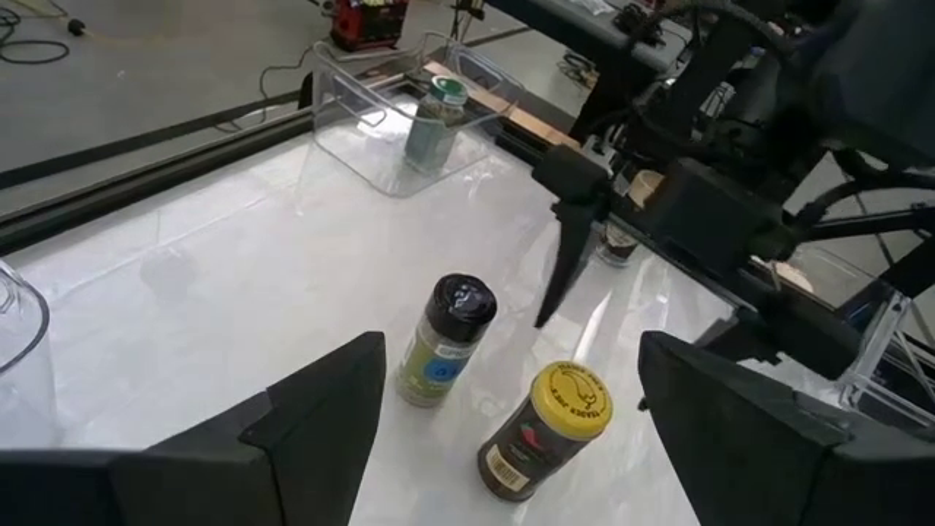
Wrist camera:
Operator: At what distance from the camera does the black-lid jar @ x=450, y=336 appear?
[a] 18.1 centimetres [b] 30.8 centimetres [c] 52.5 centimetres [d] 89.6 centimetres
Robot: b
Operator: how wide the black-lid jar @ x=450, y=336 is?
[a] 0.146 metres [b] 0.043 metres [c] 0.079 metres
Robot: b
